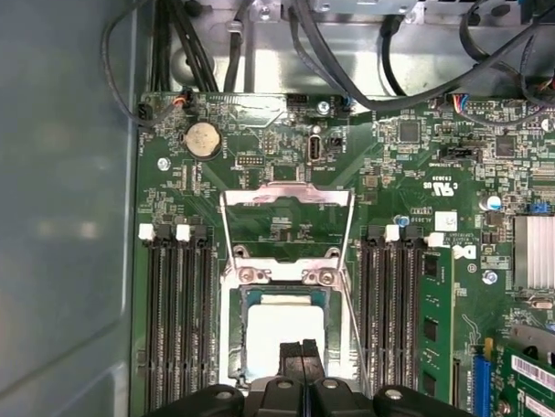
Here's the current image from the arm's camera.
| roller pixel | not found |
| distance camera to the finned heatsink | 20 centimeters |
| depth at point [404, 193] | 22 centimeters |
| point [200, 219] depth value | 21 centimeters |
